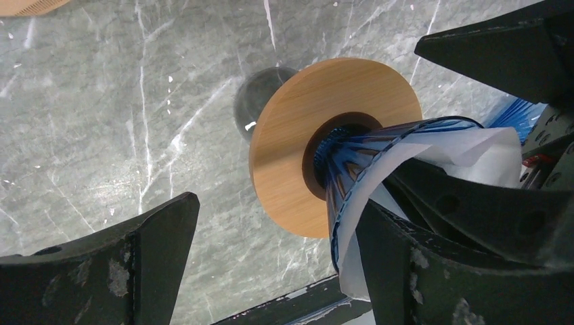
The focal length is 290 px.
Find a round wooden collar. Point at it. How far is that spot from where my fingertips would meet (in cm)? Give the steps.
Where the fingertips would meet: at (274, 198), depth ≈ 14.9 cm
Round wooden collar: at (345, 91), depth ≈ 16.6 cm
Ahead = object depth - fingertip depth = 16.6 - 14.9 = 1.7 cm
Right of the fingertips ≈ 4.0 cm
Down from the fingertips ≈ -5.9 cm
Straight-line distance = √(ahead² + right² + down²) = √(1.7² + 4.0² + (-5.9)²) = 7.3 cm
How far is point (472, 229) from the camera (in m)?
0.10
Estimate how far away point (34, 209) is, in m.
0.27
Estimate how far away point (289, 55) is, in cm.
28.9
